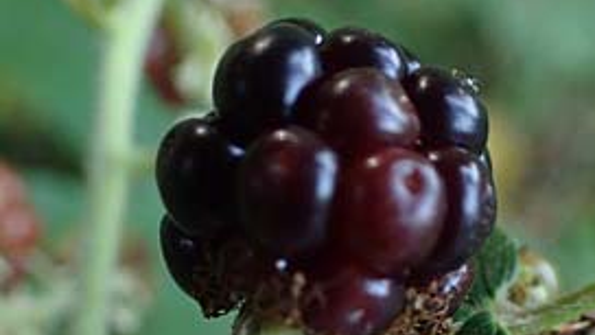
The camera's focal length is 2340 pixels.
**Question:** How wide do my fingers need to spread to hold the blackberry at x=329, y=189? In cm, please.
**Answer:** Close to 1.5 cm.

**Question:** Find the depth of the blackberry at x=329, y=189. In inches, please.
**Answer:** It's 4.1 in away.

